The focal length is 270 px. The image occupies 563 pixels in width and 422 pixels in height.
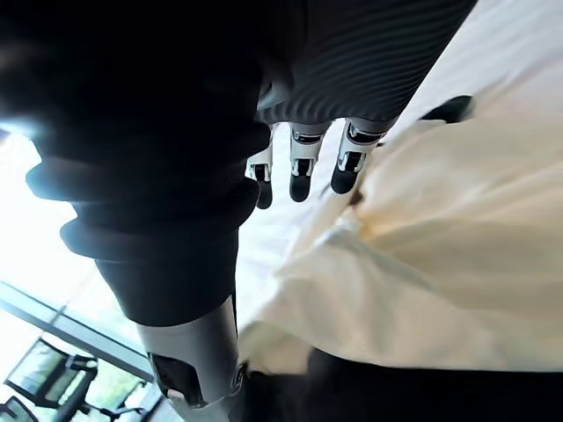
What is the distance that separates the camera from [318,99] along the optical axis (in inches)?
3.00

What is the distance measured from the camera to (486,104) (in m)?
0.21

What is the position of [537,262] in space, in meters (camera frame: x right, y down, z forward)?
(0.109, 0.017, 0.109)

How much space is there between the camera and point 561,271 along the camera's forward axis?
10.1 cm

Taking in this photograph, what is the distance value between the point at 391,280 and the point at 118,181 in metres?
0.13

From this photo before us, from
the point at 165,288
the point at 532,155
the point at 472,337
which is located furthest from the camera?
the point at 532,155

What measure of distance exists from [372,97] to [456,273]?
0.10m

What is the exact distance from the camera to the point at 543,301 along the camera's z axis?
0.325ft

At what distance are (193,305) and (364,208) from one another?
171 mm

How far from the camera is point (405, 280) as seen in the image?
0.13 meters

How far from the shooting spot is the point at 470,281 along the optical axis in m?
0.12

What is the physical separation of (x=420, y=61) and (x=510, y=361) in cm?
10.6

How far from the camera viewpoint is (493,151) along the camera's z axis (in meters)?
0.17

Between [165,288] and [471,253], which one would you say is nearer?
[165,288]

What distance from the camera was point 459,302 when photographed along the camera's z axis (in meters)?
0.12

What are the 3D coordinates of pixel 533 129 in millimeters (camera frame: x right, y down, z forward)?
(164, -58, 165)

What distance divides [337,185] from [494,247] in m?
0.08

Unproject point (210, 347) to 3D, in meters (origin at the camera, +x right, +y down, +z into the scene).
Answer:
(-0.019, 0.039, 0.081)

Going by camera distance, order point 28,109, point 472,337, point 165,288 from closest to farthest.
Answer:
point 28,109
point 165,288
point 472,337

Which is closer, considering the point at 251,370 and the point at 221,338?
the point at 221,338

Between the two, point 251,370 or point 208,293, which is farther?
point 251,370

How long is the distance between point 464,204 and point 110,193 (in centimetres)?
16.5

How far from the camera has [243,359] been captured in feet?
0.48
